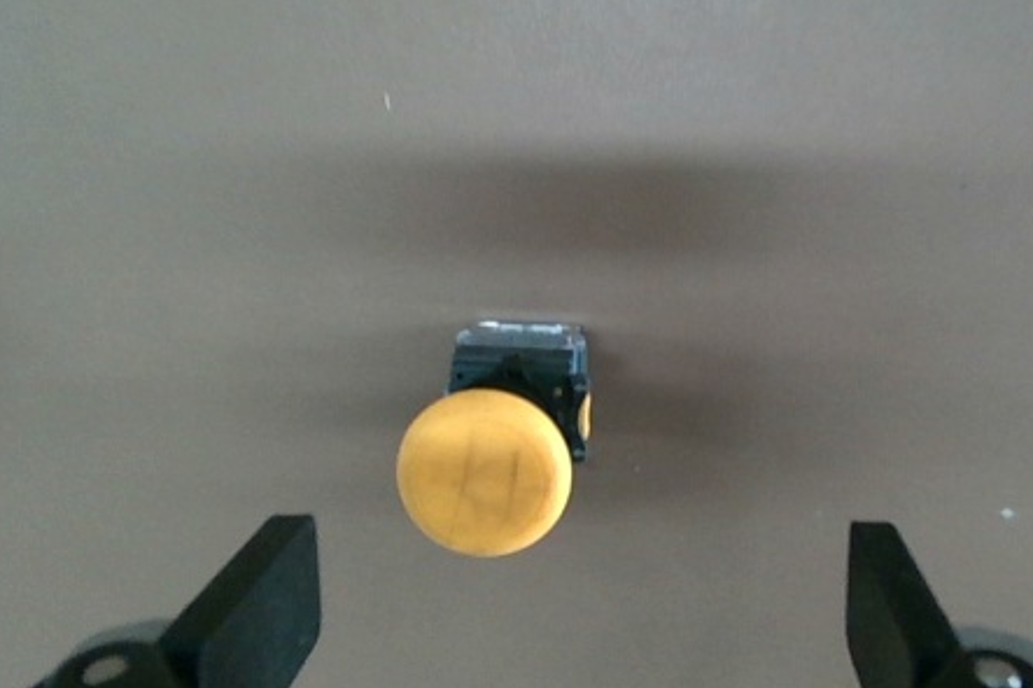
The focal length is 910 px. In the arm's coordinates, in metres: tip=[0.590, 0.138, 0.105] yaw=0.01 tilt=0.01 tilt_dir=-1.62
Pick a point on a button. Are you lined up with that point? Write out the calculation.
Button: pixel (488, 469)
Spot straight below the gripper: (612, 367)
Offset right in the picture ≈ -0.024 m
Offset up in the picture ≈ 0.000 m
Picture right, in the arm's axes = (cos(yaw), sin(yaw)) = (cos(0.01), sin(0.01)) = (1.000, 0.010)
Picture up, in the arm's axes = (-sin(yaw), cos(yaw)) = (-0.010, 1.000)
Move = offset right × picture right + offset up × picture up = -0.024 × (1.000, 0.010) + 0.000 × (-0.010, 1.000) = (-0.024, 0.000) m
Goal = tip + move = (0.590, 0.138) + (-0.024, 0.000) = (0.566, 0.138) m
Distance to move = √((-0.024)² + 0.000²) = 0.024 m
Lined up (within 0.02 m)? 0.024 ≥ 0.02, so no
